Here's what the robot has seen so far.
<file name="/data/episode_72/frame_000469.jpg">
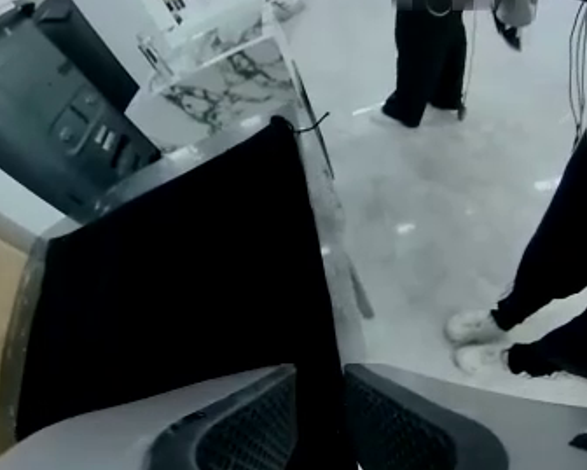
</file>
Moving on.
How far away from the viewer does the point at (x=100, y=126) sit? 868 millimetres
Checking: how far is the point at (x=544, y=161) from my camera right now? 988 millimetres
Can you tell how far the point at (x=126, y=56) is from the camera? 920 millimetres
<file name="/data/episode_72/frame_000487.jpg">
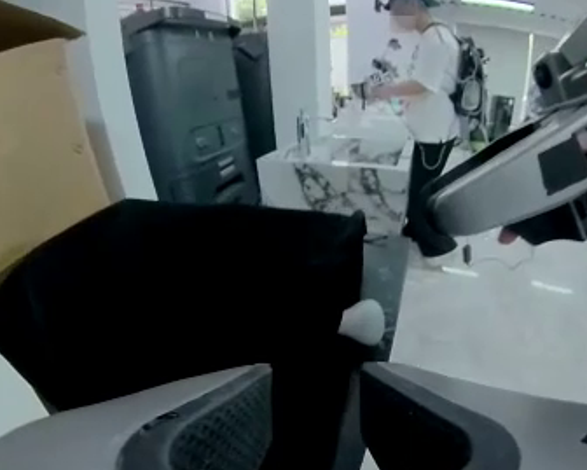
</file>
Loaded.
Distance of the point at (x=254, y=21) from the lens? 4973 millimetres
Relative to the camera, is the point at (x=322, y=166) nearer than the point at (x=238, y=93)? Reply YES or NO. YES
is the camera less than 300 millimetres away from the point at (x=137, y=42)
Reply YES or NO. NO
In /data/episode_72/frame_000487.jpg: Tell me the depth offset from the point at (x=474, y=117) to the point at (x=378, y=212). -564 millimetres
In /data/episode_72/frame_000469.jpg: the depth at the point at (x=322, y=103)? 1675 millimetres
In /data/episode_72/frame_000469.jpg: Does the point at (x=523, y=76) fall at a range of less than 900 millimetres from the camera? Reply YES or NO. NO
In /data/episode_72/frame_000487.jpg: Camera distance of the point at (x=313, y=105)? 1157 millimetres
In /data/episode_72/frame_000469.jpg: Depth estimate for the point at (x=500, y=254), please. 907 millimetres
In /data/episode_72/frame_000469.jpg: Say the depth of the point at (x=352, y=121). 1508 millimetres
